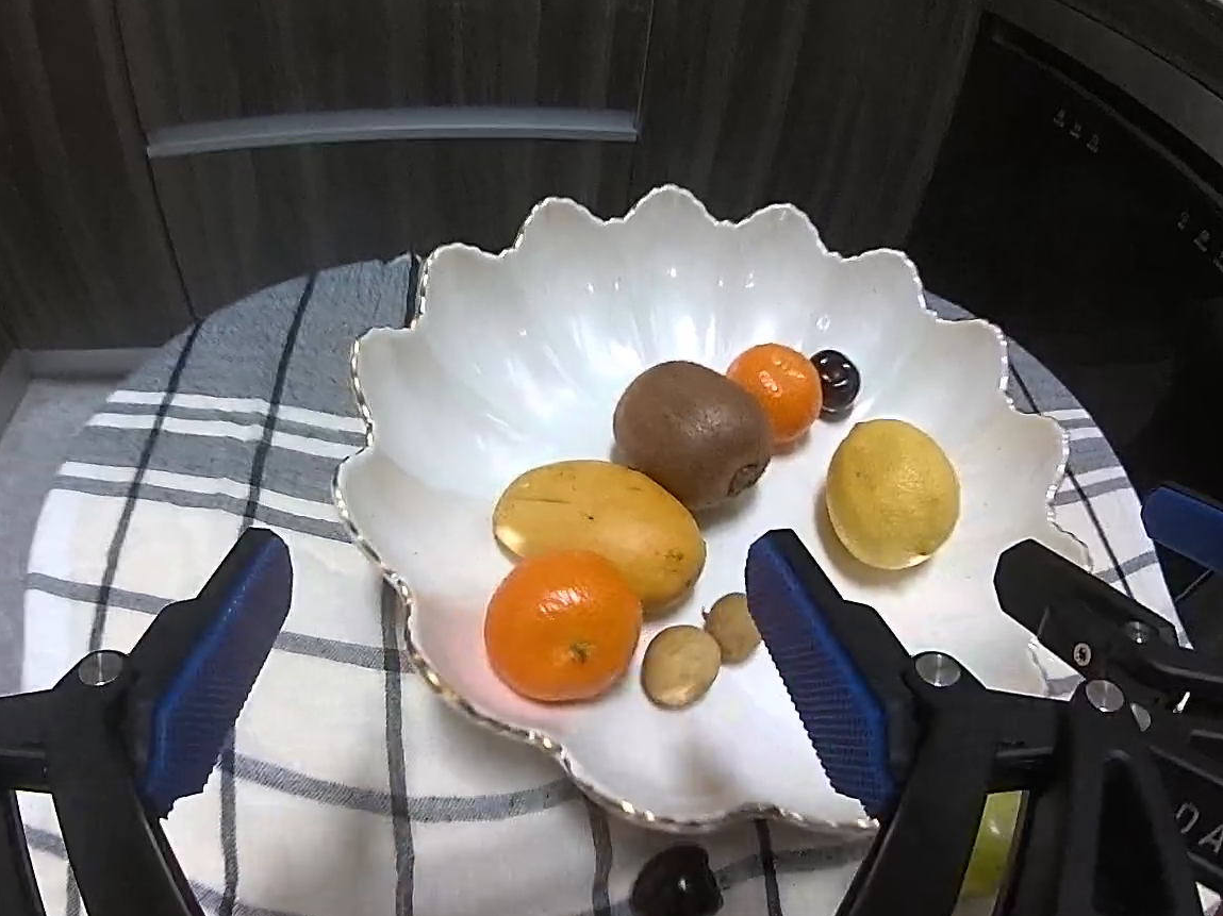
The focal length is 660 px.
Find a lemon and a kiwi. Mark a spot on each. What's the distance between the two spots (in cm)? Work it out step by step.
Lemon: at (889, 475), depth ≈ 20.9 cm
Kiwi: at (688, 427), depth ≈ 22.9 cm
Gap in the image plane ≈ 7.6 cm
Depth gap = 22.9 − 20.9 = 2.0 cm
Straight-line distance = √(gap in the image plane² + depth gap²) = √(7.6² + 2.0²) = 7.9 cm
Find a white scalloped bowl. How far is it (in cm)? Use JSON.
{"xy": [511, 369], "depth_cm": 28.6}
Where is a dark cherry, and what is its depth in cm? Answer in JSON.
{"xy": [676, 887], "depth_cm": 14.0}
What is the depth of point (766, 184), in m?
0.758
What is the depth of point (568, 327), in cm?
30.3
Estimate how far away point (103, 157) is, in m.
0.664
